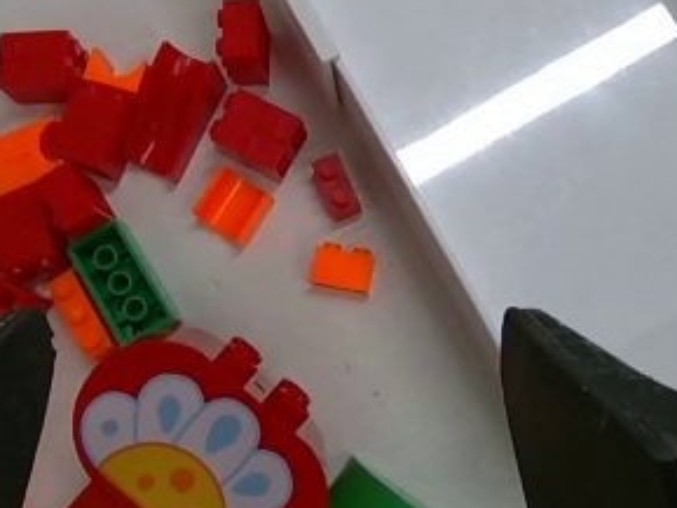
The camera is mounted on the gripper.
How far does the spot at (x=535, y=125) lie from the point of view of this shot?
Estimated at 24.4 centimeters.

distance the spot at (x=411, y=289) and the spot at (x=132, y=33)
I get 10.8 centimeters.

what is distance between the spot at (x=247, y=111) and the spot at (x=378, y=244)
I get 4.9 centimeters.

Could you estimate how far the spot at (x=132, y=33) is from the camera?
The depth is 26.0 centimeters.

the depth at the spot at (x=378, y=244)?
Around 24.5 centimeters.

Tell me the distance from the camera to the spot at (x=539, y=242).
Somewhere near 24.0 centimeters.

Tell me how far into the scene the spot at (x=661, y=321) sits, measured from the camera.
Somewhere near 23.5 centimeters.

Does the spot at (x=411, y=289) fall at a range of less than 50 centimeters from the camera? True or false?
true

